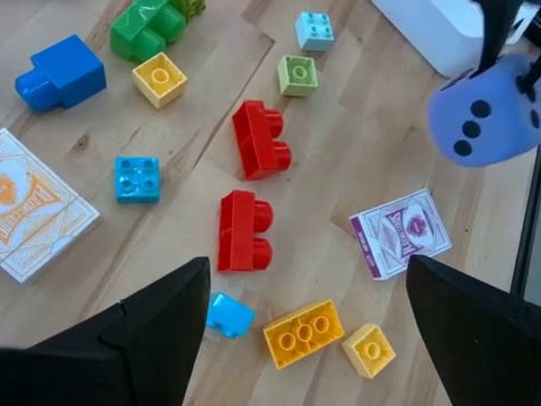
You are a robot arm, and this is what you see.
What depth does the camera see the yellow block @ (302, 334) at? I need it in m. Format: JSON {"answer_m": 0.293}
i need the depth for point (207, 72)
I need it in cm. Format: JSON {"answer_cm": 34.5}
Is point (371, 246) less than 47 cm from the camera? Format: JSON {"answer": true}
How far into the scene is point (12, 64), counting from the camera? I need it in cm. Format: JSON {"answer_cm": 29.0}
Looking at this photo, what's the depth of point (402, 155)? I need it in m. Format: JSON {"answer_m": 0.398}
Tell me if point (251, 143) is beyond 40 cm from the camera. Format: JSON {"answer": false}
